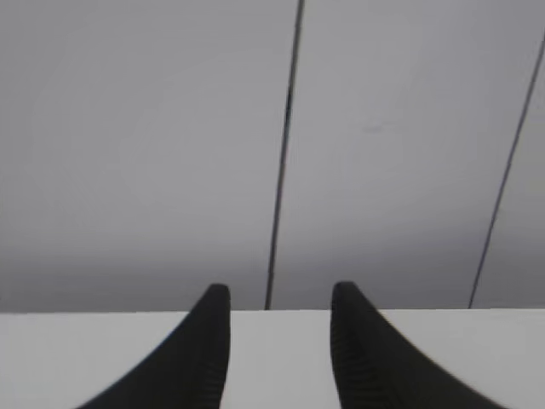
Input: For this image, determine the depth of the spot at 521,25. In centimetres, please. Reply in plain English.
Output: The z-distance from the camera to the spot at 521,25 is 55.4 centimetres.
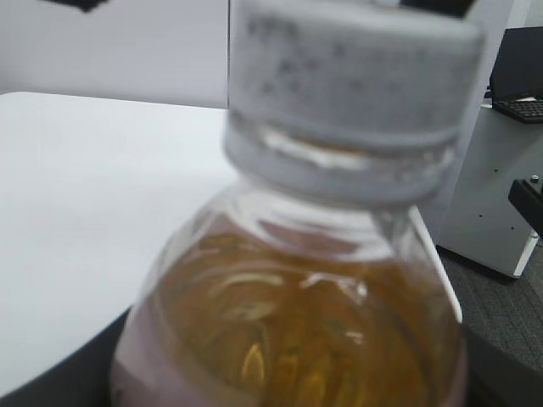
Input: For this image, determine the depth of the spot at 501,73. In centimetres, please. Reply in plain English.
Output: The z-distance from the camera to the spot at 501,73 is 112.5 centimetres.
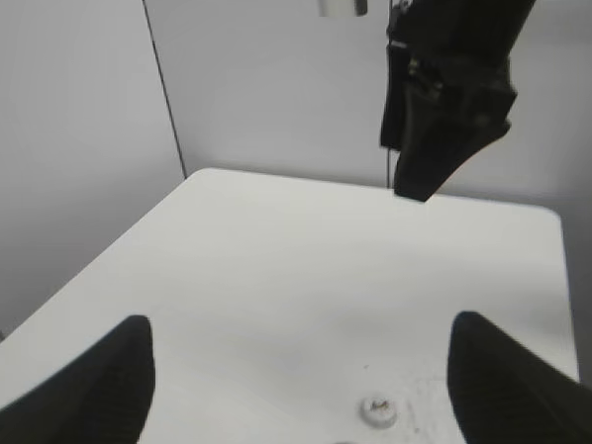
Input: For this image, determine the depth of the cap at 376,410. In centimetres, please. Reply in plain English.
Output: The z-distance from the camera to the cap at 376,410 is 44.6 centimetres.
